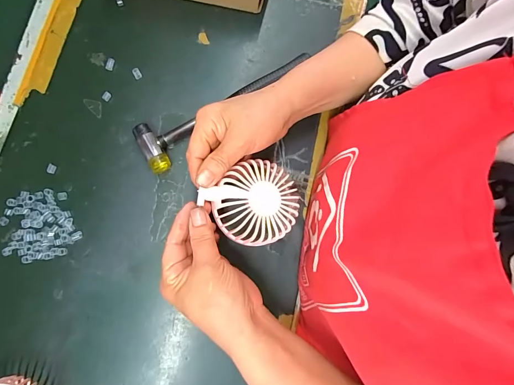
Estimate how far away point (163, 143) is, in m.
0.373
